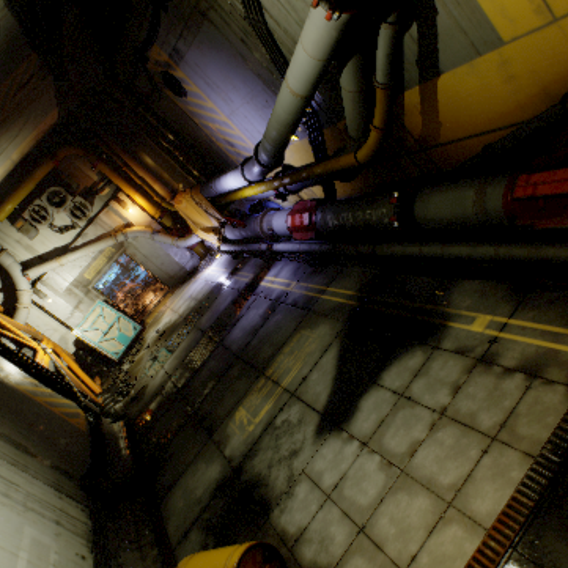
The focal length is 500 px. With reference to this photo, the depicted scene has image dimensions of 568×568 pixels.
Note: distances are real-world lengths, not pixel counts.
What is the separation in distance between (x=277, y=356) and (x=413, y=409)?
395cm

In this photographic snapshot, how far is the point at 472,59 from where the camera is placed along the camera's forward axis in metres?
6.34

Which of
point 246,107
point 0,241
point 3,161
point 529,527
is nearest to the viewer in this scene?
point 529,527

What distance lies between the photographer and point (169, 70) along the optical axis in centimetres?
1279

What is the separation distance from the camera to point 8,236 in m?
18.3

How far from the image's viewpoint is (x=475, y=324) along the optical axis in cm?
605

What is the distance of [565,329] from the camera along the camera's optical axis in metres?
5.04

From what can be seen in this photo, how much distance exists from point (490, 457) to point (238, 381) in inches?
237

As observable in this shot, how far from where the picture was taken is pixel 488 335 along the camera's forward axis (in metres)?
5.77

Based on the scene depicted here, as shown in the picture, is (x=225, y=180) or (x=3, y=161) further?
(x=3, y=161)

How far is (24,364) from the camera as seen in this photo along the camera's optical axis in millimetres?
14088

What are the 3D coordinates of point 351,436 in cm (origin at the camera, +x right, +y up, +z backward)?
(86, -195, -631)

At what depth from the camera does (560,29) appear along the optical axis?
209 inches

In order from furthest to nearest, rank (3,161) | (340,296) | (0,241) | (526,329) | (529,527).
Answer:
1. (0,241)
2. (3,161)
3. (340,296)
4. (526,329)
5. (529,527)

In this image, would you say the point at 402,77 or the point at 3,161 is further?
the point at 3,161

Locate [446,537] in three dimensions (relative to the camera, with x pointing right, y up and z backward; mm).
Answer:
(1455, -2286, -4421)

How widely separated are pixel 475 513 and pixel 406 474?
3.15 feet

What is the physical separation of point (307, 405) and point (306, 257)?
5010 millimetres

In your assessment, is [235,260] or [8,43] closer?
[8,43]

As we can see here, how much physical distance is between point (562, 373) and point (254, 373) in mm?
5973

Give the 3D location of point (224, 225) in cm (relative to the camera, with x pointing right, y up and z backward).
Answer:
(-211, 200, -1783)

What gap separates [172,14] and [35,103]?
5.92 meters

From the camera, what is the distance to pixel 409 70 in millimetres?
7217
